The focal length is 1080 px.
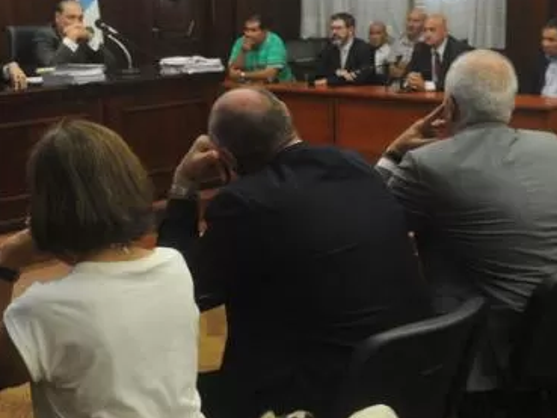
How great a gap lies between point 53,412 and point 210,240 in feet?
1.90

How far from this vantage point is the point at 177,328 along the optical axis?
5.70 ft

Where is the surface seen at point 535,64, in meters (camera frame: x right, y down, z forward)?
(1.77, -1.00, 7.44)

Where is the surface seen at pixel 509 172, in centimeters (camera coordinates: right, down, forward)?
(57, -9, 268)

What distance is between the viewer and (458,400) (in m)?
2.49

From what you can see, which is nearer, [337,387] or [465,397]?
[337,387]

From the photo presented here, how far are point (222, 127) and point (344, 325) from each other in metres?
0.50

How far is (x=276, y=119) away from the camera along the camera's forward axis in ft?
7.59

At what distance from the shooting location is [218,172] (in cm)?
252

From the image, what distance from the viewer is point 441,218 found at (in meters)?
2.73

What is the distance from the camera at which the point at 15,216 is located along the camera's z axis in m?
5.59

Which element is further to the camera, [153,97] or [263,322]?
[153,97]

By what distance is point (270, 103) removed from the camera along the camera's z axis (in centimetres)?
233

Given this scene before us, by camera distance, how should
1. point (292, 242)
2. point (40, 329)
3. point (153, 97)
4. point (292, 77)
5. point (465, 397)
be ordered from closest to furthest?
point (40, 329), point (292, 242), point (465, 397), point (153, 97), point (292, 77)

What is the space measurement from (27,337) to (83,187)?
0.25 metres

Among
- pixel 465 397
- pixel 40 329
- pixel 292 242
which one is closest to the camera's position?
pixel 40 329

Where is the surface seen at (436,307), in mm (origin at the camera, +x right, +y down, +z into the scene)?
(398, 246, 2732)

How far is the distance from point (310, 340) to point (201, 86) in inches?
169

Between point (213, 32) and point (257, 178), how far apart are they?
682 cm

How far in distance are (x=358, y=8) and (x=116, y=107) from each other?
359 cm

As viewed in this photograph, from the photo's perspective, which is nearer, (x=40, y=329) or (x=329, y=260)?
(x=40, y=329)

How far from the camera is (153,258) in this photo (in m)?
1.75

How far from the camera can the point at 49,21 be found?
772cm
